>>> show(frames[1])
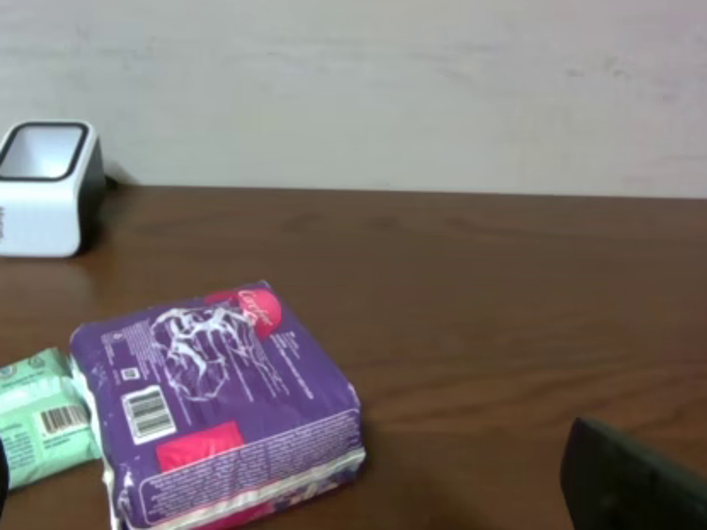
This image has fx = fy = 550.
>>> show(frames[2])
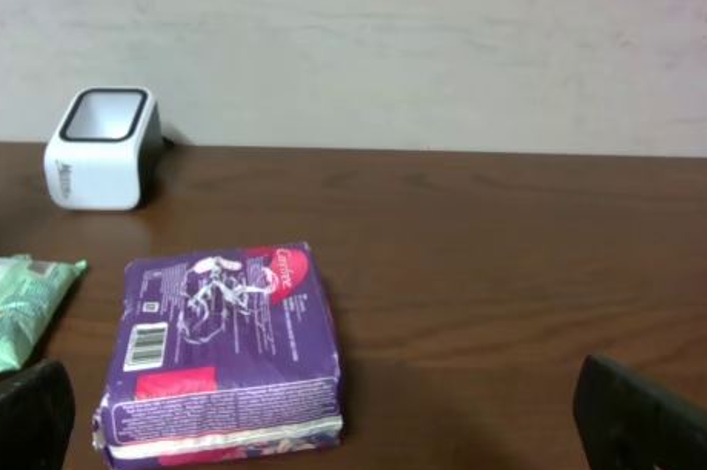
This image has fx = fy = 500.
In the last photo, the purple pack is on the left.
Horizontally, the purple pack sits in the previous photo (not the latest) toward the left.
